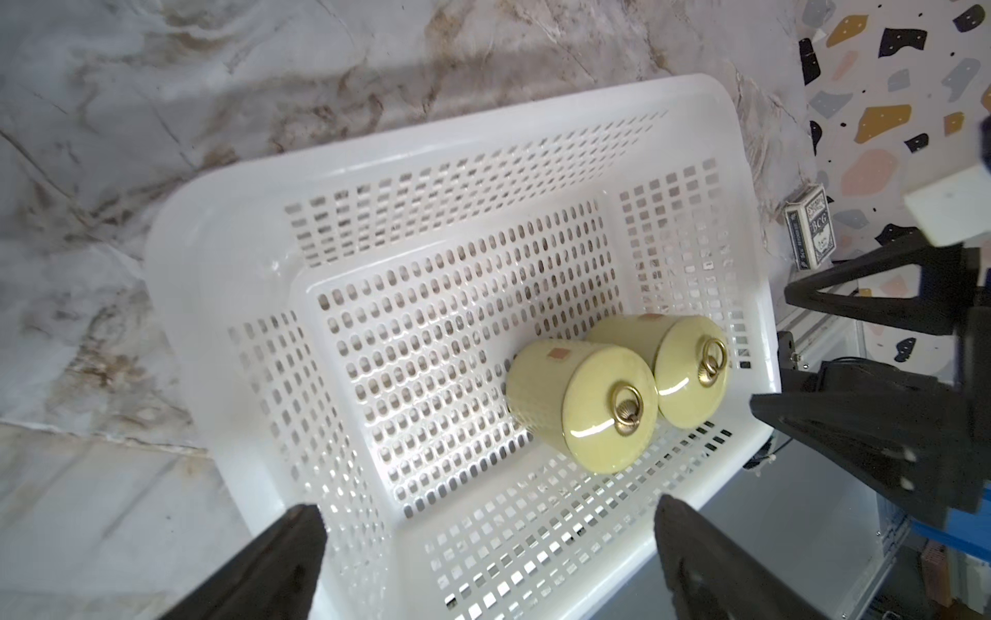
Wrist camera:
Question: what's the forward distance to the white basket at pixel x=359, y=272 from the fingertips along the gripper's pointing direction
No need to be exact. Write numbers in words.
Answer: Sixteen centimetres

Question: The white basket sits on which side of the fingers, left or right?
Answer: Left

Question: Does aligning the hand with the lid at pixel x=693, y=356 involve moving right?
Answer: Yep

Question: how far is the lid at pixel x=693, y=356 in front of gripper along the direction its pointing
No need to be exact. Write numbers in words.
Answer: Fifteen centimetres

